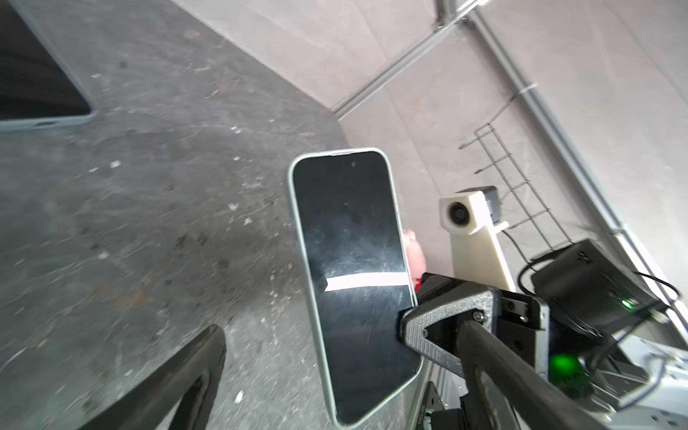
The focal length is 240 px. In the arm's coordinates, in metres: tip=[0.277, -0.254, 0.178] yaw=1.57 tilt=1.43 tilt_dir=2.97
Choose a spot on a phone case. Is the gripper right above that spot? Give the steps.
Phone case: at (335, 153)
Going straight down, the gripper lands at: (147, 418)
Gap right in the picture ≈ -0.026 m (measured in the arm's xy plane; from this camera angle, the point appears right of the landing spot)
Gap up in the picture ≈ 0.087 m
Picture right, in the arm's axes = (cos(yaw), sin(yaw)) = (cos(1.57), sin(1.57)) = (0.001, 1.000)
Picture up, in the arm's axes = (-sin(yaw), cos(yaw)) = (-1.000, 0.001)
Move = gap right · picture right + gap up · picture up = -0.026 · (0.001, 1.000) + 0.087 · (-1.000, 0.001) = (-0.087, -0.026) m
Target = tip + move = (0.277, -0.254) + (-0.087, -0.026) = (0.190, -0.280) m
Distance to move = √((-0.087)² + (-0.026)²) = 0.091 m
Lined up (within 0.02 m)? 0.091 ≥ 0.02, so no
